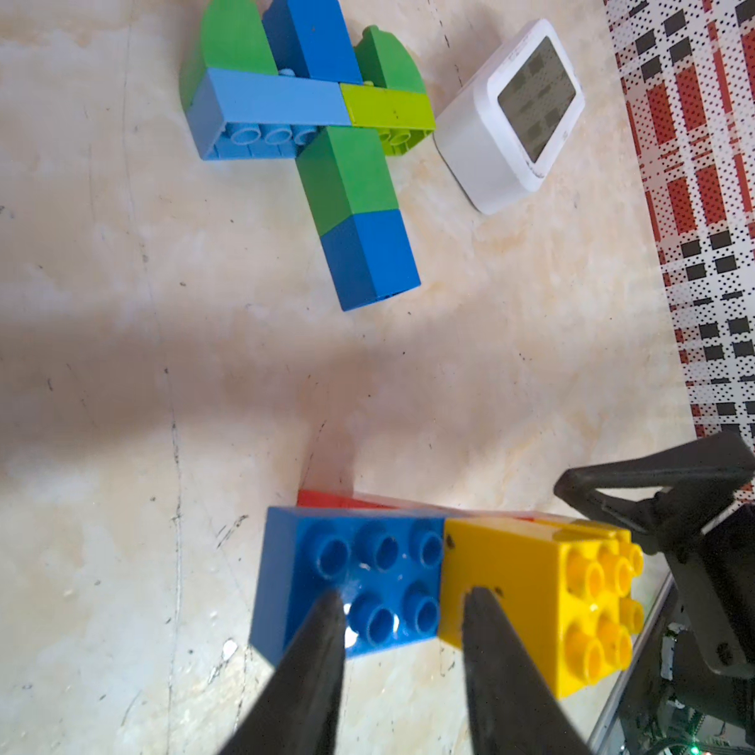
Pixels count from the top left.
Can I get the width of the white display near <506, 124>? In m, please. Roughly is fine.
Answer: 0.08 metres wide.
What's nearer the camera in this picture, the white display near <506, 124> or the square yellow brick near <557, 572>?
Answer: The square yellow brick, I think.
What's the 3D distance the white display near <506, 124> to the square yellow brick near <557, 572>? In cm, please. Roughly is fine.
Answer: About 25 centimetres, straight-line.
